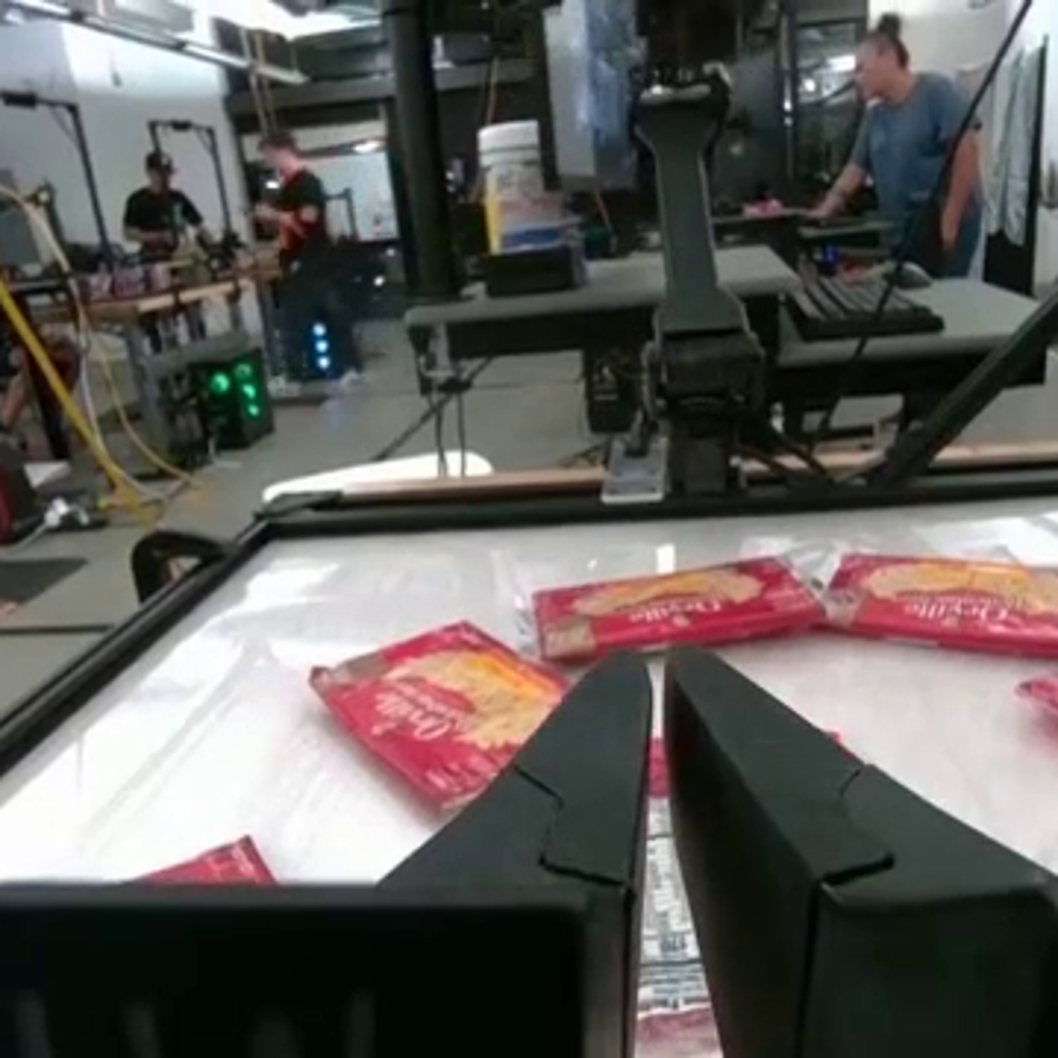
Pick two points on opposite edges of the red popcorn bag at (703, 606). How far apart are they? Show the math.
True size ≈ 16.4 cm
Edge pixels: (535, 631), (805, 591)
Apparent size = sqrt((805 - 535)^2 + (631 - 591)^2) = 273 px
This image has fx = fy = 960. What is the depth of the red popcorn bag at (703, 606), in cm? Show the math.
Distance = focal length * true size / apparent size = 960 * 16.4 / 273 = 57.7 cm
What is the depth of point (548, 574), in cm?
68.3
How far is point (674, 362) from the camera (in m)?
0.72
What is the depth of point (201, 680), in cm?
57.2
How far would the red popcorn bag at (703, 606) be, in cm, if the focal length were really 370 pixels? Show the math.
Distance = focal length * true size / apparent size = 370 * 16.4 / 273 = 22.2 cm
